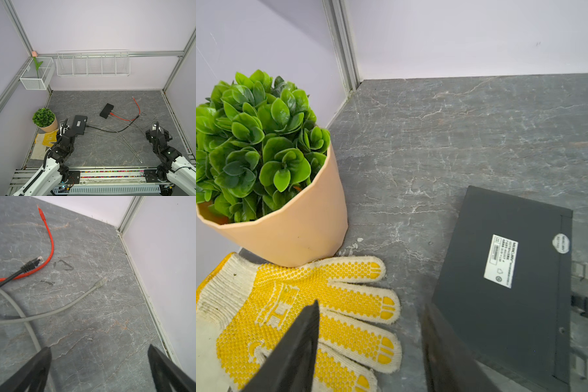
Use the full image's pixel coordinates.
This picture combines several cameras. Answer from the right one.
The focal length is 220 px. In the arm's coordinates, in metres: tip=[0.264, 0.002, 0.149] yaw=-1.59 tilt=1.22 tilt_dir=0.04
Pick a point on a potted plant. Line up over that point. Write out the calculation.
Potted plant: at (251, 146)
Going straight down, the gripper lands at: (390, 366)
Offset right in the image ≈ -0.088 m
Offset up in the image ≈ 0.121 m
Image right, in the arm's axes = (cos(yaw), sin(yaw)) = (cos(-1.59), sin(-1.59)) = (-0.019, -1.000)
Image up, in the arm's axes = (-sin(yaw), cos(yaw)) = (1.000, -0.019)
Move = offset right × image right + offset up × image up = -0.088 × (-0.019, -1.000) + 0.121 × (1.000, -0.019) = (0.123, 0.086) m
Target = tip + move = (0.264, 0.002) + (0.123, 0.086) = (0.387, 0.088) m
Distance to move = √(0.123² + 0.086²) = 0.150 m
Lined up to begin with (within 0.02 m)? 0.150 ≥ 0.02, so no
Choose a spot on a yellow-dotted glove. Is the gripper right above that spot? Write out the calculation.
Yellow-dotted glove: at (302, 299)
Going straight down, the gripper lands at: (390, 366)
Offset right in the image ≈ -0.093 m
Offset up in the image ≈ 0.061 m
Image right, in the arm's axes = (cos(yaw), sin(yaw)) = (cos(-1.59), sin(-1.59)) = (-0.019, -1.000)
Image up, in the arm's axes = (-sin(yaw), cos(yaw)) = (1.000, -0.019)
Move = offset right × image right + offset up × image up = -0.093 × (-0.019, -1.000) + 0.061 × (1.000, -0.019) = (0.063, 0.092) m
Target = tip + move = (0.264, 0.002) + (0.063, 0.092) = (0.327, 0.094) m
Distance to move = √(0.063² + 0.092²) = 0.112 m
Lined up (within 0.02 m)? 0.112 ≥ 0.02, so no
